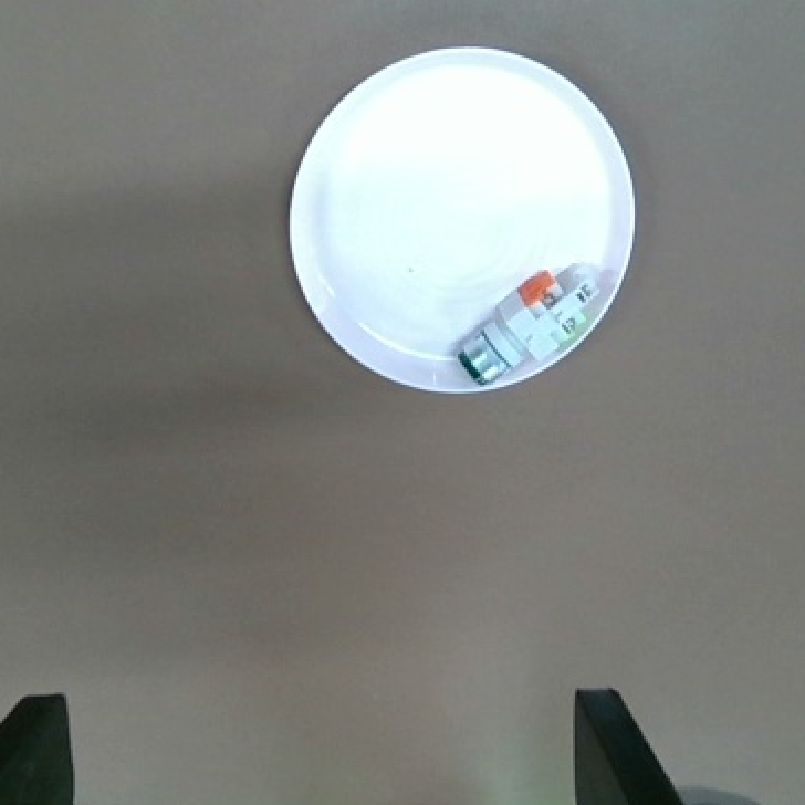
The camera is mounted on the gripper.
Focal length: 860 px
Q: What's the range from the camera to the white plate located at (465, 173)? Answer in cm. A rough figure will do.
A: 46 cm.
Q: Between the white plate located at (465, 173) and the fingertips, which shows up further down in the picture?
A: The fingertips.
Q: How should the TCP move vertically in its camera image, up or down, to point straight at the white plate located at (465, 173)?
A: Up.
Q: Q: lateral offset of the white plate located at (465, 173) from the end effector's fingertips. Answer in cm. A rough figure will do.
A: 6 cm to the right.
